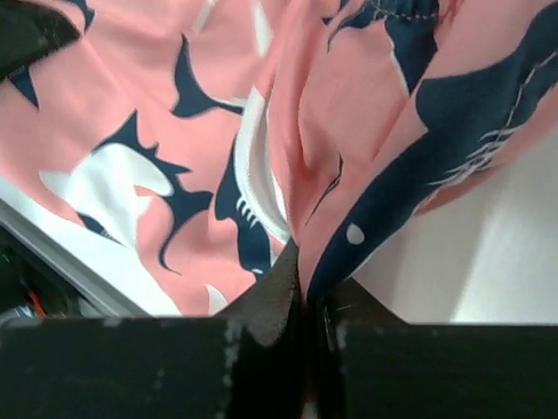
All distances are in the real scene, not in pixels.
1. distance pixel (102, 113) and pixel (22, 101)
Tell me briefly.
My estimate is 50 millimetres.
2. Pixel (188, 1) is how far from the camera? Tell me briefly.
Somewhere near 165 millimetres.
3. Is pixel (437, 307) nearer the camera than pixel (22, 101), or is it the reverse? Tell me briefly.
Should be pixel (437, 307).
4. Pixel (102, 113) or pixel (516, 303): which one is farther away from the camera? Tell me briefly.
pixel (102, 113)
5. How far is pixel (516, 303) located from pixel (475, 300)? Tell me briefly.
About 15 millimetres, straight-line.
6. If you measured straight from pixel (437, 307) to pixel (224, 69) with a ruler, what would you get? Tell me briefly.
About 127 millimetres, straight-line.
